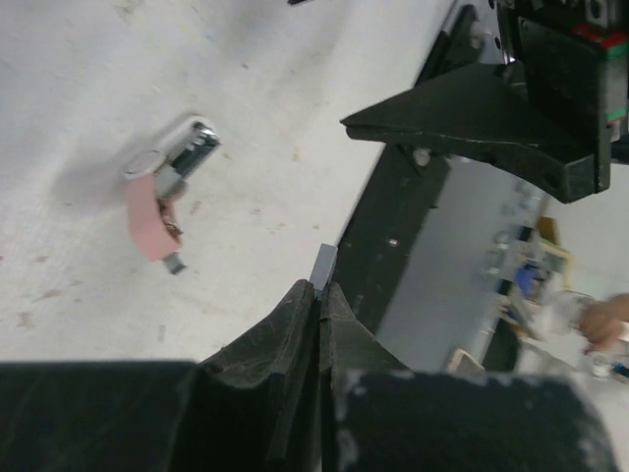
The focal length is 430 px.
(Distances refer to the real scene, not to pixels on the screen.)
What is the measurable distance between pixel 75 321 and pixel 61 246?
0.046m

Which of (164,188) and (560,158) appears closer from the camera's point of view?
(560,158)

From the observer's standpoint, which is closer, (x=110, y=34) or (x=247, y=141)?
(x=110, y=34)

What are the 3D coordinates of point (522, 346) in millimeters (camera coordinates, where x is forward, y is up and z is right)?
(1117, -299, 563)

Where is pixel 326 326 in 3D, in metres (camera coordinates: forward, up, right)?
(0.099, -0.021, 0.003)

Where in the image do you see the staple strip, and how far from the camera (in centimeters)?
[322, 264], 14.8 centimeters

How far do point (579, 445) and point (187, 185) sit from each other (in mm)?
273

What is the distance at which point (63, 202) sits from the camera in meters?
0.231

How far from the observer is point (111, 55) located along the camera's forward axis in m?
0.231

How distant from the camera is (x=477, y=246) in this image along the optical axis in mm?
684

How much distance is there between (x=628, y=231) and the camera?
196.7 centimetres

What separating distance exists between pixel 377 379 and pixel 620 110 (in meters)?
0.157

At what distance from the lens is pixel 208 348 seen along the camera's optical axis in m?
0.328

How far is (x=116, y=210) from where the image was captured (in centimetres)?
25.2

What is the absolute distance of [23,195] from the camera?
217 millimetres

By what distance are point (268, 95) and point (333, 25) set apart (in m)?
0.088

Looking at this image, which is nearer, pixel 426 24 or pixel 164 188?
pixel 164 188

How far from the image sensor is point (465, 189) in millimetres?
598
